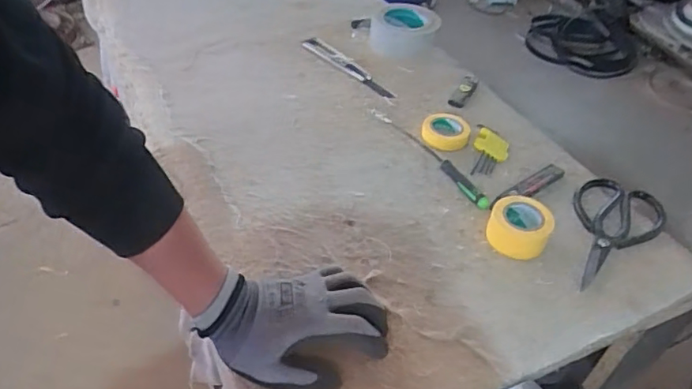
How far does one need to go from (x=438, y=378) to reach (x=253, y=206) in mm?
287

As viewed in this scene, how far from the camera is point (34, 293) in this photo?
5.456 feet

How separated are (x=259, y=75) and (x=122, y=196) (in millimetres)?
474

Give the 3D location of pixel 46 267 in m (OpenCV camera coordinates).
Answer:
(-0.922, 0.226, 1.711)

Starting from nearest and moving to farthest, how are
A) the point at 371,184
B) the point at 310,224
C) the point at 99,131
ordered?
the point at 99,131 → the point at 310,224 → the point at 371,184

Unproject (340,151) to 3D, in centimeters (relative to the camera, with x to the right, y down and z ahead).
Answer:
(-0.8, -5.7, 73.6)

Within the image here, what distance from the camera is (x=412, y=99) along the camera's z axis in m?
0.840

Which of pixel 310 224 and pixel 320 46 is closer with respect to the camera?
pixel 310 224

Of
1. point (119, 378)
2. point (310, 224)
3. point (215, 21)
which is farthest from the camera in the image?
point (119, 378)

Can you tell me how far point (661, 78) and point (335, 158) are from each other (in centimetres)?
237.1

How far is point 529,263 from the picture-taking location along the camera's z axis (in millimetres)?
611

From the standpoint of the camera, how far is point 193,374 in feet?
2.895

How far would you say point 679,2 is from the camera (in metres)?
2.456

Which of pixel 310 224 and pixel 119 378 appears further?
pixel 119 378

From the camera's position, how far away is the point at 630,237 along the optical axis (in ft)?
2.112

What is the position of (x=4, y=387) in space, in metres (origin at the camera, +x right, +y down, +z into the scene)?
(-0.908, 0.514, 1.468)

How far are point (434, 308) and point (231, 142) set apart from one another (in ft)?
1.135

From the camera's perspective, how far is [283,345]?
0.478 metres

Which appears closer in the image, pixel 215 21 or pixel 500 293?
pixel 500 293

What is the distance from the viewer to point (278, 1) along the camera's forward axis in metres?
1.066

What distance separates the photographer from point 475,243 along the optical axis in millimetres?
628

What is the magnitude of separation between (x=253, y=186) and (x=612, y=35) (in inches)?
96.86

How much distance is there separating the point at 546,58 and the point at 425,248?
2.385 meters
